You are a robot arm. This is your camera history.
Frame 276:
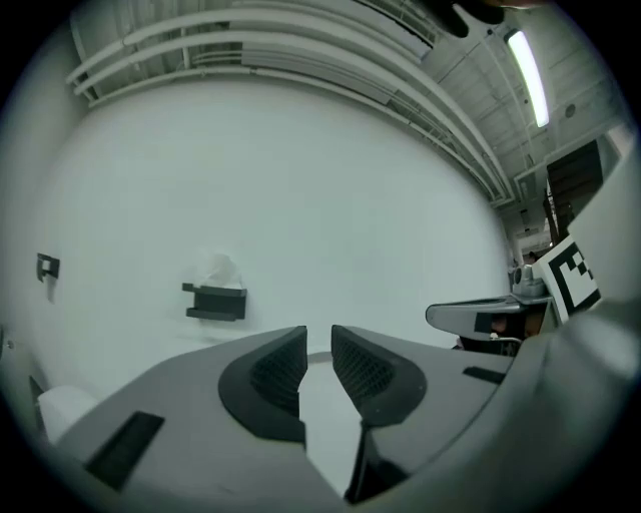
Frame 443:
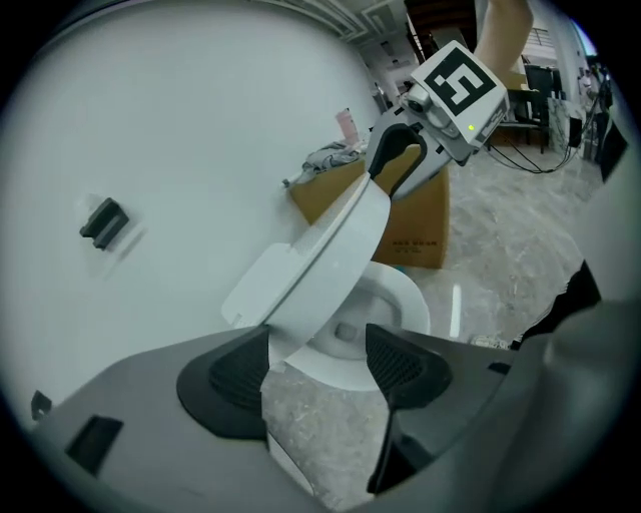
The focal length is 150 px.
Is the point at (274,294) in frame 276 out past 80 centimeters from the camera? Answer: no
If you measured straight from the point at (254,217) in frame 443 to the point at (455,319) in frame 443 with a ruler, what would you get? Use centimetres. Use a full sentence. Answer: The 3D distance between the point at (254,217) in frame 443 and the point at (455,319) in frame 443 comes to 112 centimeters.
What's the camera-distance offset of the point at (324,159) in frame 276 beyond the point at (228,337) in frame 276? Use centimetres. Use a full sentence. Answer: The range offset of the point at (324,159) in frame 276 beyond the point at (228,337) in frame 276 is 27 centimeters.
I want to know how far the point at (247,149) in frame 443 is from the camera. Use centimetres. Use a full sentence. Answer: The point at (247,149) in frame 443 appears at a camera distance of 68 centimeters.
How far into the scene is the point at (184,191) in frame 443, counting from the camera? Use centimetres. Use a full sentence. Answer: The point at (184,191) in frame 443 is at a depth of 50 centimeters.
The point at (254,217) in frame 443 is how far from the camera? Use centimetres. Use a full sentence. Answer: The z-distance from the camera to the point at (254,217) in frame 443 is 77 centimeters.
